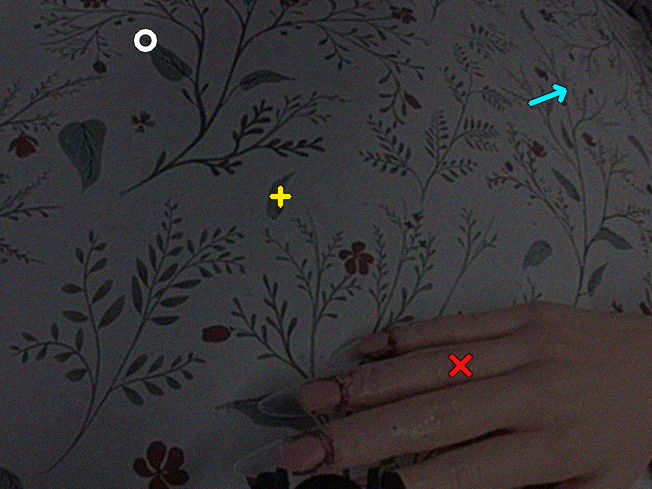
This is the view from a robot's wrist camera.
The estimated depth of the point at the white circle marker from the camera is 8.7 inches.
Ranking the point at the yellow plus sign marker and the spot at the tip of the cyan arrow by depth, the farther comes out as the spot at the tip of the cyan arrow.
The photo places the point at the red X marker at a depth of 6.4 inches.
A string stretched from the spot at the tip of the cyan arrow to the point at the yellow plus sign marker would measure 9.1 inches.
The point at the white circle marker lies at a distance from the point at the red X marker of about 7.7 inches.
